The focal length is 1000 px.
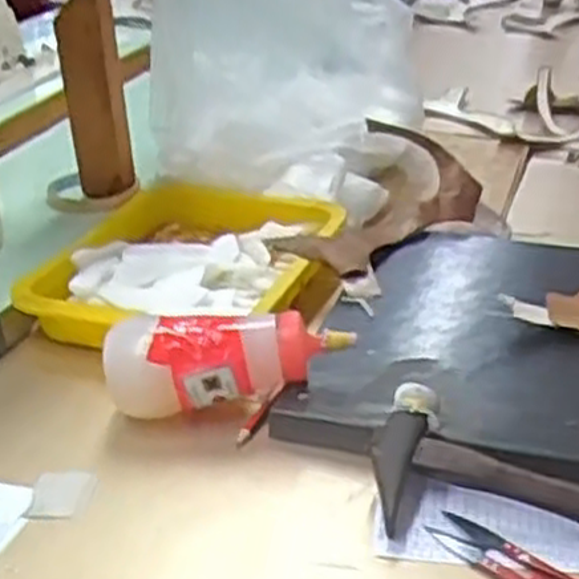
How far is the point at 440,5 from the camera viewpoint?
1.65m

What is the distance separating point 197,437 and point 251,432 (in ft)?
0.12

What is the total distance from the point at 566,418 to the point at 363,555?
0.517 ft

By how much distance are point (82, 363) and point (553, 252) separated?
392 mm

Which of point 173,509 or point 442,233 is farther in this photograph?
point 442,233

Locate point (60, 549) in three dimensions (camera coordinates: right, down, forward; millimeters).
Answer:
(-127, 144, 544)

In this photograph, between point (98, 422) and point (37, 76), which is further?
point (37, 76)

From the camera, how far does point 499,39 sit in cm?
156.6

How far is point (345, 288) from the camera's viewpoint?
749mm

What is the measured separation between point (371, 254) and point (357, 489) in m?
0.25

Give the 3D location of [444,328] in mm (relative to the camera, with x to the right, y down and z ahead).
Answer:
(109, 28, 700)

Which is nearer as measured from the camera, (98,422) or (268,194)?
(98,422)

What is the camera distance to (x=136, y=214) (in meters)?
0.89

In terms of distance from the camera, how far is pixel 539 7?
1.63 meters

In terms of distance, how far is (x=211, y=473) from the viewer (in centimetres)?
60.9

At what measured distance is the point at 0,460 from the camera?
2.021 feet

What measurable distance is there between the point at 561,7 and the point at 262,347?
1232 millimetres

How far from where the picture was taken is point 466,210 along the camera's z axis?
2.881 ft

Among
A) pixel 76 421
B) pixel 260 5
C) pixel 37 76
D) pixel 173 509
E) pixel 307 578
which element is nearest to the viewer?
pixel 307 578

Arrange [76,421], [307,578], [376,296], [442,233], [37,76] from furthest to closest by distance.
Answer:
1. [37,76]
2. [442,233]
3. [376,296]
4. [76,421]
5. [307,578]

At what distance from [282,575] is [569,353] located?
254 millimetres

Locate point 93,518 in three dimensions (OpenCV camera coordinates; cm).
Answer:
(-11.2, 13.1, 56.3)

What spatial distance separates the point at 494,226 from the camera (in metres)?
0.89
